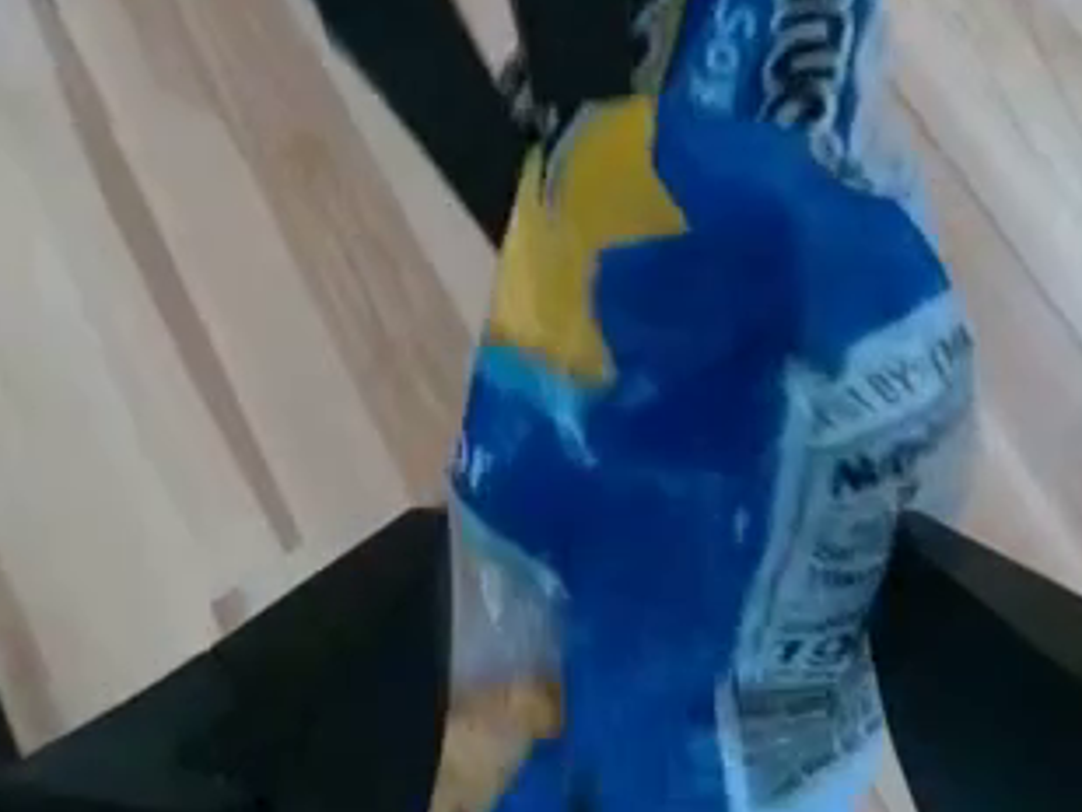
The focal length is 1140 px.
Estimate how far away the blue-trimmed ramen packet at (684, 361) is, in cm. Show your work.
Real span ~ 4.4 cm
Opposite edges: (484, 340), (971, 392)
Span in the image = sqrt((971 - 484)**2 + (392 - 340)**2) = 490 px
Distance from the camera = focal length * real span / span in the image = 1140 * 4.4 / 490 = 10.2 cm
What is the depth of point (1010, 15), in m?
0.358
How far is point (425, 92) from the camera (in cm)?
10.7
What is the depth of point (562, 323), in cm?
10.2
